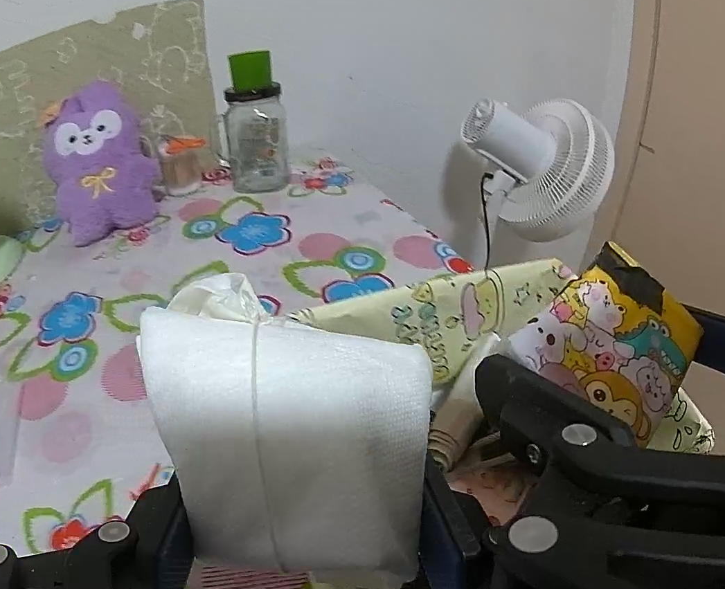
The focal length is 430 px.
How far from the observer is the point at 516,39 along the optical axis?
2.435 feet

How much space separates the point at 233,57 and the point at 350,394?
0.498 m

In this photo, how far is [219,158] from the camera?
2.044 ft

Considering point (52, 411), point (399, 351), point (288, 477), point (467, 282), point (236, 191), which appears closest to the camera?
point (288, 477)

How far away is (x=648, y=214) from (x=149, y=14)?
121.9 centimetres

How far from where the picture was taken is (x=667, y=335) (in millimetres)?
113

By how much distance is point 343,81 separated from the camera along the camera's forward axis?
2.149ft

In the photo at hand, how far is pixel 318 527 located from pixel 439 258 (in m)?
0.372

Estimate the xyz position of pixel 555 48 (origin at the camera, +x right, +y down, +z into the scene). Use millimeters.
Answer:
(458, -572, 792)

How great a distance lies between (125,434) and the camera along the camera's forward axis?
0.826ft

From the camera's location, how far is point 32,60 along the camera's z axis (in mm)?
391

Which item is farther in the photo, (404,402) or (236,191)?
(236,191)

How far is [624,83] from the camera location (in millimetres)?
909

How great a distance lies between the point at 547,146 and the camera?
68.4 centimetres

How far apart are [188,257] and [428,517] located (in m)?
0.406

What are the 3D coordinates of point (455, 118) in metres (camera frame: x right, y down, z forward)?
(0.195, -0.356, 0.799)

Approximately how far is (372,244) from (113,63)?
1.475 ft

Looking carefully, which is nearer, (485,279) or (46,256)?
(485,279)

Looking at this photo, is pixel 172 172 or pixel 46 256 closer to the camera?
pixel 46 256

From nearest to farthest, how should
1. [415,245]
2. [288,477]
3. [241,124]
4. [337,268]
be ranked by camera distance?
[288,477] < [337,268] < [415,245] < [241,124]

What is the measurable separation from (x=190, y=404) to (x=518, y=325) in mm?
232

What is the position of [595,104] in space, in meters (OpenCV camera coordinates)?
(0.640, -0.520, 0.945)

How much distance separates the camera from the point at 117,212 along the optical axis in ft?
1.496
